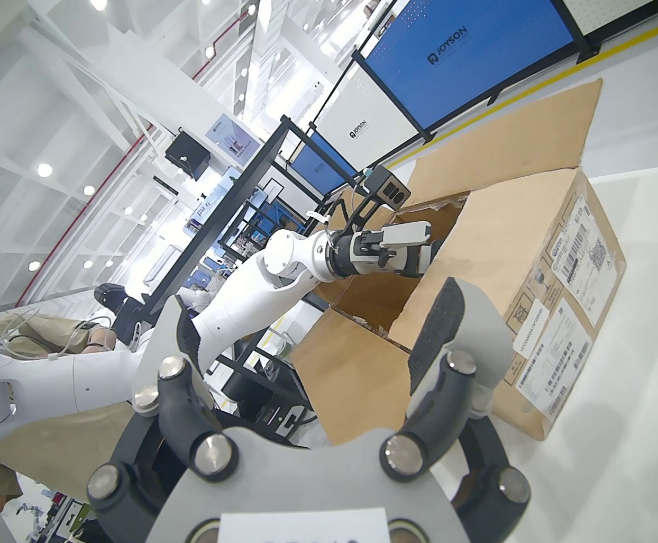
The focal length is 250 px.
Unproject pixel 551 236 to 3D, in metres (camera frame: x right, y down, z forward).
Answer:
(0.206, -0.031, 0.230)

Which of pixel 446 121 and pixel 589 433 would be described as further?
pixel 446 121

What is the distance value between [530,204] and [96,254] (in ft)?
21.10

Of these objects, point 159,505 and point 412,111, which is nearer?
point 159,505

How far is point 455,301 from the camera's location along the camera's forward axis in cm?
8.9

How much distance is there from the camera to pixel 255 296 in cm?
43.4

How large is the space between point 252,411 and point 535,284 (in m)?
1.52

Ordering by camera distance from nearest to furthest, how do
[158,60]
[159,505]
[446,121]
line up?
[159,505], [446,121], [158,60]

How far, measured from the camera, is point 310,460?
6.0cm

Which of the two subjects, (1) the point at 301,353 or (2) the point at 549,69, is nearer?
(1) the point at 301,353

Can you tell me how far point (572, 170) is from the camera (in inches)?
9.16

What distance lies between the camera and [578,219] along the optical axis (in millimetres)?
241

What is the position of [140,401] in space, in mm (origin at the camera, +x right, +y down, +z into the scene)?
(-55, 39, 72)

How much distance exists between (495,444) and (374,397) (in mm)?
200

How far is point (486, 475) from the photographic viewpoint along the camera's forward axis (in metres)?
0.07

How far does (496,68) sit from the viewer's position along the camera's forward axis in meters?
1.85

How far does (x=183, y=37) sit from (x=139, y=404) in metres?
6.07

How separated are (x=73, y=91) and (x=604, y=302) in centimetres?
596.7

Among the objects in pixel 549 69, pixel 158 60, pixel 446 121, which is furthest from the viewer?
pixel 158 60

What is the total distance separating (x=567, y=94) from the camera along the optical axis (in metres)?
0.27

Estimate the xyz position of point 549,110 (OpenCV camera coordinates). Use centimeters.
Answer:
(26.2, -18.9, 28.2)

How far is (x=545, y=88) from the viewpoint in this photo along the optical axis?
158.7cm

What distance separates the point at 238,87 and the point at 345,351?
5940mm
